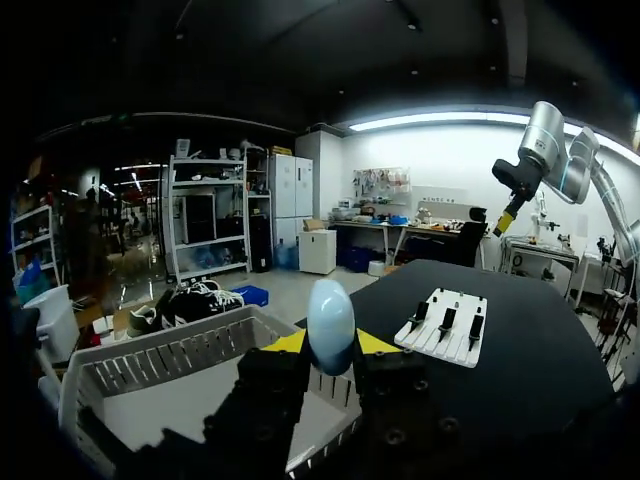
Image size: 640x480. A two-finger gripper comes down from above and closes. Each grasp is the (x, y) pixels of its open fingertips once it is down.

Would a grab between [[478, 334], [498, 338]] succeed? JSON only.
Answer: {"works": false, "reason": "finger_hits_object"}

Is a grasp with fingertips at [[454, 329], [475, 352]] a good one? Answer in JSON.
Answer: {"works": false, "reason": "slips"}

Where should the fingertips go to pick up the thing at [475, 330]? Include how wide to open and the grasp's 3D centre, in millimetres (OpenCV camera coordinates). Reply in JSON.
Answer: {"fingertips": [[463, 333], [484, 338]], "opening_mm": 43, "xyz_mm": [254, 154, 302]}

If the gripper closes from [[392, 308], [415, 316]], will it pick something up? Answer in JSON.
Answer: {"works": false, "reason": "finger_hits_object"}

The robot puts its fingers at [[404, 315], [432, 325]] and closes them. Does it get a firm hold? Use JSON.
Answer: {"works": true}

